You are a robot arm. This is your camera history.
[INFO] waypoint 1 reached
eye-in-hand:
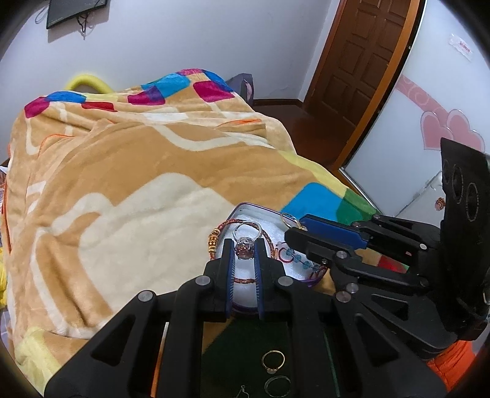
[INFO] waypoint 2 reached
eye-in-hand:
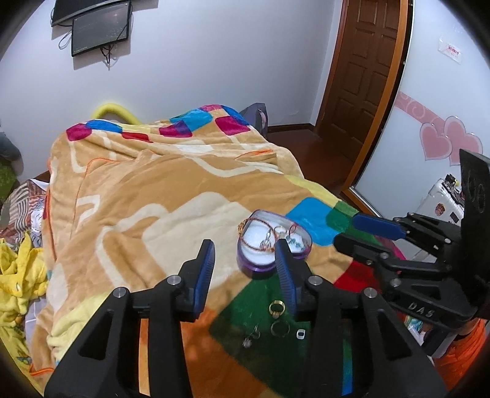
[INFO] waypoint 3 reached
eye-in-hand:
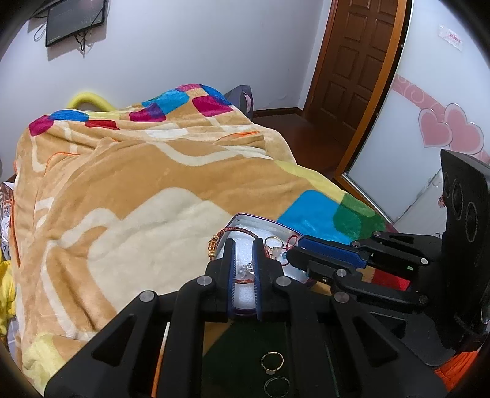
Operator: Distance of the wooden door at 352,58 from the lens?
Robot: around 45.6 inches
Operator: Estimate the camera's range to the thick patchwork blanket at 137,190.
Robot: around 8.2 inches
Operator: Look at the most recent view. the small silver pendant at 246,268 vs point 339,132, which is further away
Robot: point 339,132
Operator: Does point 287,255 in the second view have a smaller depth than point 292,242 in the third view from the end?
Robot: yes
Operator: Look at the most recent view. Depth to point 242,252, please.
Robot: around 6.5 inches
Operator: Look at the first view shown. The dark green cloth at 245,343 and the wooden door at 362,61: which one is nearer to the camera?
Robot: the dark green cloth
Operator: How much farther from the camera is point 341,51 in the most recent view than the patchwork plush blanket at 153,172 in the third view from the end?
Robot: 39.7 inches
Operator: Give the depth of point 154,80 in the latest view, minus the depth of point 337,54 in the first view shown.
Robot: -11.1 inches
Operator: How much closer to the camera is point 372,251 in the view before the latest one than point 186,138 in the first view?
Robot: 5.3 inches
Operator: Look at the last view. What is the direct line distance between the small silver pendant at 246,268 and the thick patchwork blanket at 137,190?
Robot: around 6.3 inches
